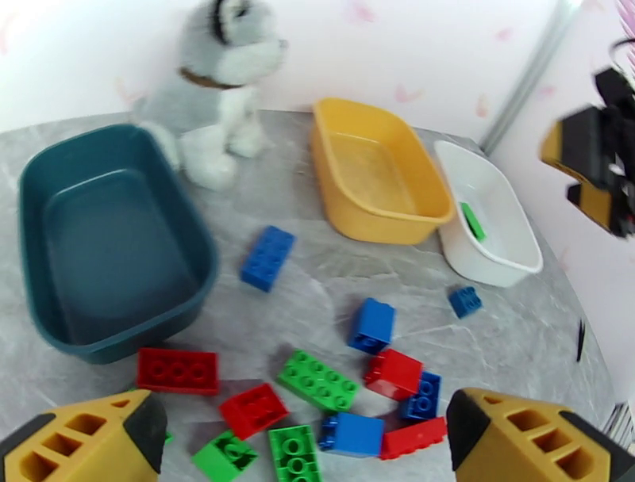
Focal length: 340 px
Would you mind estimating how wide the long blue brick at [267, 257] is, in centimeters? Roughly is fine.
About 4 centimeters.
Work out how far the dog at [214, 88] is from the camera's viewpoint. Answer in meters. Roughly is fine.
Roughly 0.30 meters from the viewpoint.
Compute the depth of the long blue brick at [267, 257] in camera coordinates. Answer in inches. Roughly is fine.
The long blue brick at [267, 257] sits about 13 inches away.
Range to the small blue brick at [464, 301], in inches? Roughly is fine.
That's 14 inches.
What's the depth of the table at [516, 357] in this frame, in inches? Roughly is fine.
Its depth is about 14 inches.
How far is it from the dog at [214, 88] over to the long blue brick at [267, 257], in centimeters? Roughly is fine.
Close to 18 centimeters.
